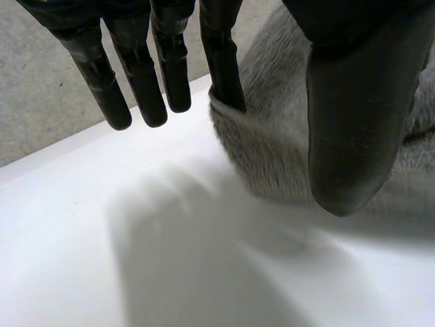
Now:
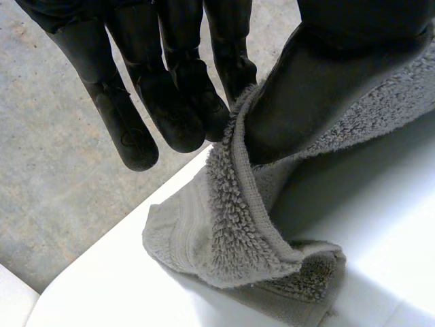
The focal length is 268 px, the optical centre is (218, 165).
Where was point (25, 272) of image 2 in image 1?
out of view
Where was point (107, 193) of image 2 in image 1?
[6, 126]
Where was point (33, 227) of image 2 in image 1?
out of view
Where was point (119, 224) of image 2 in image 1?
[15, 163]
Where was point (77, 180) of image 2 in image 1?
out of view
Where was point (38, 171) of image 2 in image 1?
out of view
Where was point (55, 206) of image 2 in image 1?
out of view
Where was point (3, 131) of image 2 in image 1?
out of view
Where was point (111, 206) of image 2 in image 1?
[8, 142]
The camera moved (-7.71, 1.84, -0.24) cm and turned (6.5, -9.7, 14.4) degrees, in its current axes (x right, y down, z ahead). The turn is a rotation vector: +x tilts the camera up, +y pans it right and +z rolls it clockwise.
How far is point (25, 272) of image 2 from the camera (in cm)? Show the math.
Same point in image 1: out of view, so can't triangulate
Depth by eye ≈ 53.5 cm
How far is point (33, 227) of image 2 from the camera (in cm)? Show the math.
Same point in image 1: out of view, so can't triangulate
Depth by eye ≈ 53.5 cm
